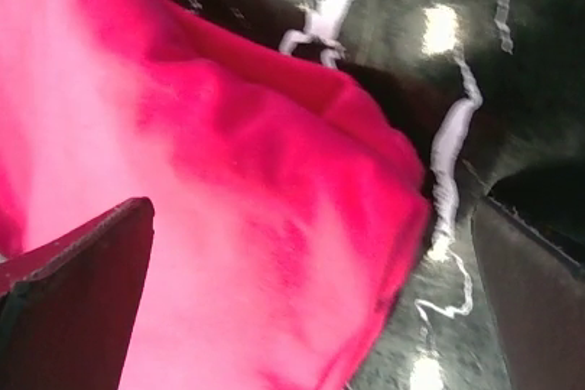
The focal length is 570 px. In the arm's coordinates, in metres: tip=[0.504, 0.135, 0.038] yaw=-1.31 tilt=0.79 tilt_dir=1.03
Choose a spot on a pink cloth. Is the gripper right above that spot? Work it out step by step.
Pink cloth: pixel (104, 97)
Going straight down, the gripper lands at: (311, 209)
Gap right in the image: about -0.065 m
Gap up in the image: about 0.025 m
Image right, in the arm's axes = (cos(yaw), sin(yaw)) = (cos(-1.31), sin(-1.31)) = (0.258, -0.966)
Image up, in the arm's axes = (-sin(yaw), cos(yaw)) = (0.966, 0.258)
Move = gap right * image right + gap up * image up = -0.065 * (0.258, -0.966) + 0.025 * (0.966, 0.258) = (0.007, 0.069) m
Goal = tip + move = (0.504, 0.135) + (0.007, 0.069) = (0.511, 0.204) m
Length of the move = sqrt(0.007^2 + 0.069^2) = 0.069 m
Lined up (within 0.02 m)? 0.069 >= 0.02, so no
